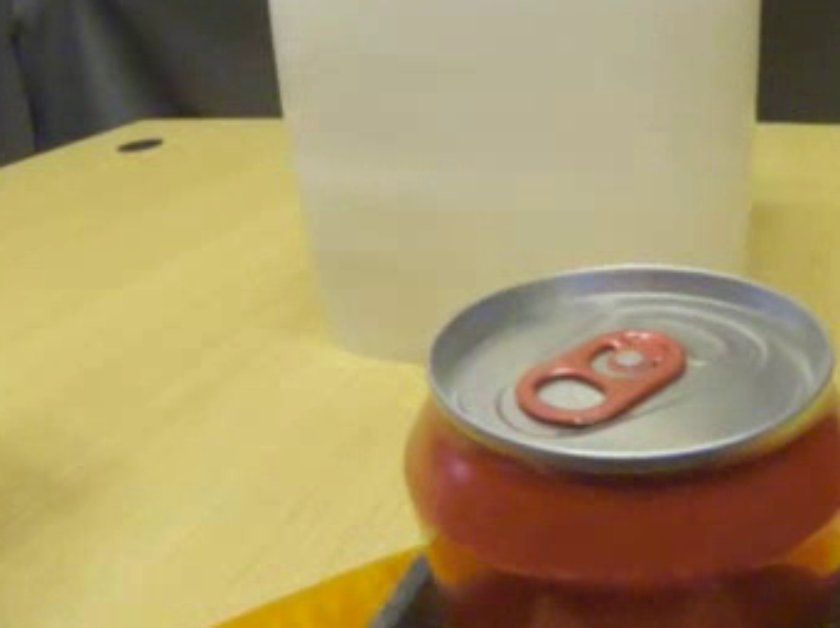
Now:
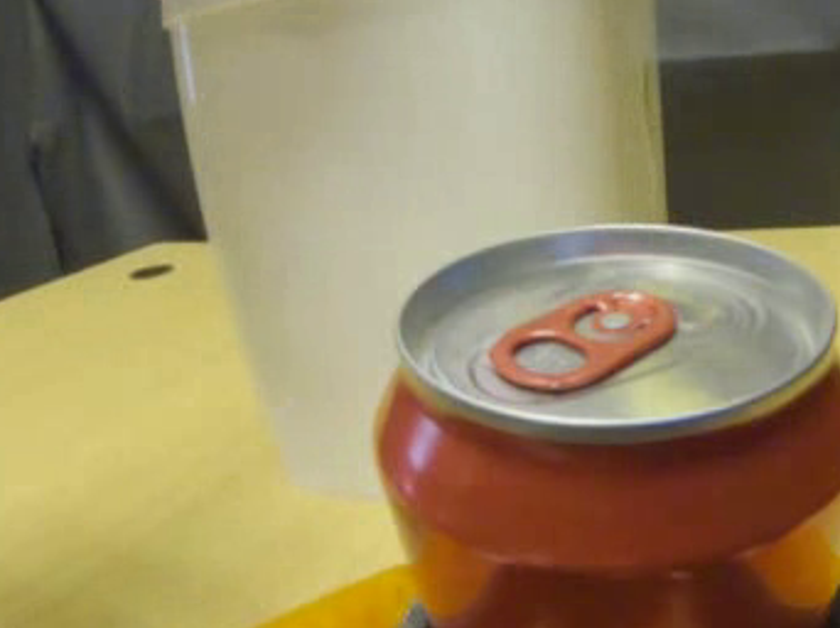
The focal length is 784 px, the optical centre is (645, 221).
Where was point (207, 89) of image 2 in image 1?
out of view
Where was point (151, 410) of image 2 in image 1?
[155, 277]
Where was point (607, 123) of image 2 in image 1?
out of view
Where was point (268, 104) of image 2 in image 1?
out of view
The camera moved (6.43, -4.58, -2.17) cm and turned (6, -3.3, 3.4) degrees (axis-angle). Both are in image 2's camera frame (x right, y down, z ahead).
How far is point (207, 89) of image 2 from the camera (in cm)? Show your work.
Same point in image 1: out of view, so can't triangulate
Depth ~ 28.9 cm
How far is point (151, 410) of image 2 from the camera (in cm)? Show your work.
Same point in image 1: (155, 277)
Lens distortion: too large to triangulate
Depth ~ 43.4 cm
